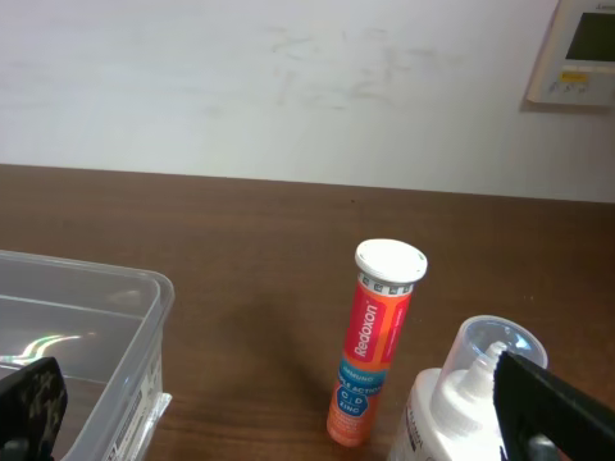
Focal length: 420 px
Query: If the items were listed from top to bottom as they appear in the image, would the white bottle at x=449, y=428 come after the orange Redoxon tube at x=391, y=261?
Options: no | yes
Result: yes
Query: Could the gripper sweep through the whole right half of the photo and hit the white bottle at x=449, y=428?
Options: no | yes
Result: yes
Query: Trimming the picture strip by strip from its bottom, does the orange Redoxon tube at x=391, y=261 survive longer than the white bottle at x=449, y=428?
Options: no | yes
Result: yes
